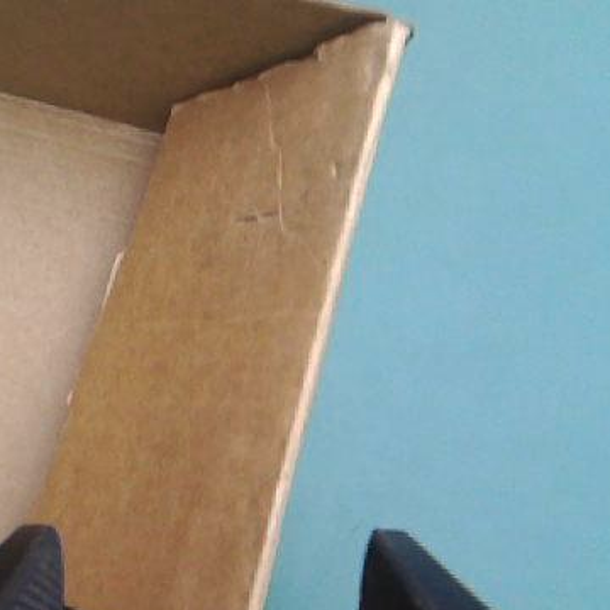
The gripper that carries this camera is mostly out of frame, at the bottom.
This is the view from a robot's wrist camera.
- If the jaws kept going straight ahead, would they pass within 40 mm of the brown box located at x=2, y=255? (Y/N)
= N
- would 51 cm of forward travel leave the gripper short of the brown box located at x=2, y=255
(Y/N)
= N
